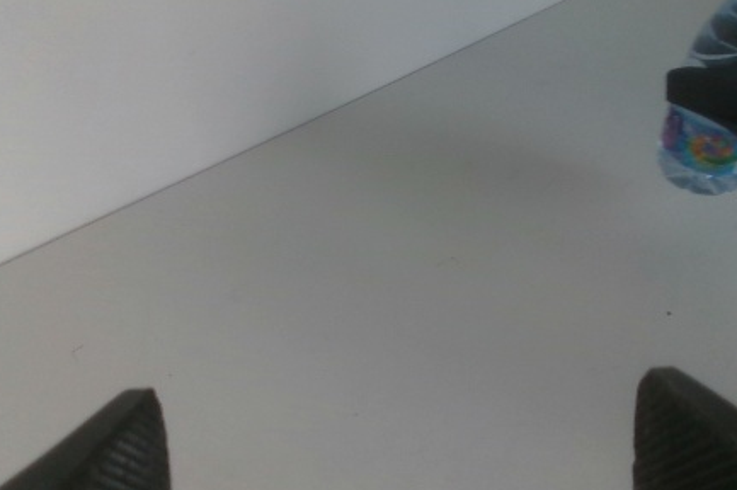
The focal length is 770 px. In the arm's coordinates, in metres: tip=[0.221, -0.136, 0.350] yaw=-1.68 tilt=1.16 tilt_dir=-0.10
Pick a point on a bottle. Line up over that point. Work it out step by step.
Bottle: at (710, 160)
Spot straight below the gripper: below the image
Offset right in the image ≈ 0.194 m
Offset up in the image ≈ 0.306 m
Image right, in the arm's axes = (cos(yaw), sin(yaw)) = (cos(-1.68), sin(-1.68)) = (-0.109, -0.994)
Image up, in the arm's axes = (-sin(yaw), cos(yaw)) = (0.994, -0.109)
Move = offset right × image right + offset up × image up = 0.194 × (-0.109, -0.994) + 0.306 × (0.994, -0.109) = (0.283, -0.226) m
New position = tip + move = (0.221, -0.136) + (0.283, -0.226) = (0.504, -0.362) m
Distance to move = √(0.283² + (-0.226)²) = 0.362 m
Lined up before the move (within 0.02 m)? 0.362 ≥ 0.02, so no
